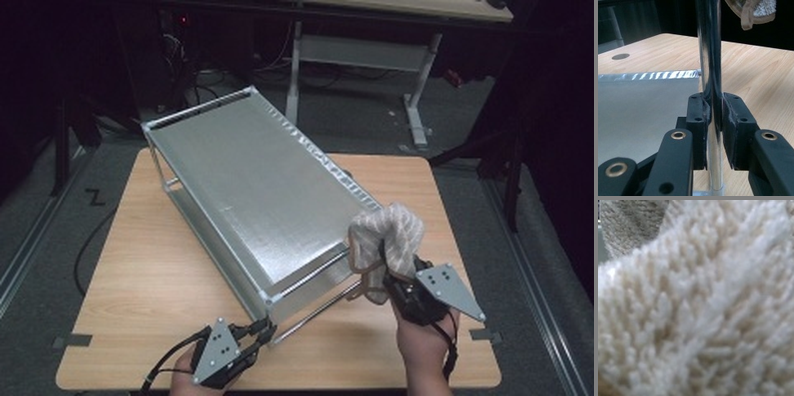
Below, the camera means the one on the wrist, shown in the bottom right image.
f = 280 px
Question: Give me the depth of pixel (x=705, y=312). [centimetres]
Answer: Its depth is about 6.1 cm.

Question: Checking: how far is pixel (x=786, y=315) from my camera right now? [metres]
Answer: Roughly 0.063 m.

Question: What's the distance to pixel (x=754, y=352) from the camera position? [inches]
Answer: Depth: 2.3 in.

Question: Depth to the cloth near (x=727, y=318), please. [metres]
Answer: The depth is 0.060 m.

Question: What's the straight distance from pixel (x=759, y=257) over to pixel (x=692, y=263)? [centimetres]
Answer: ~1.6 cm

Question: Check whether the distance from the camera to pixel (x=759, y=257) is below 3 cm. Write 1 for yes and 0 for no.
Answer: 0

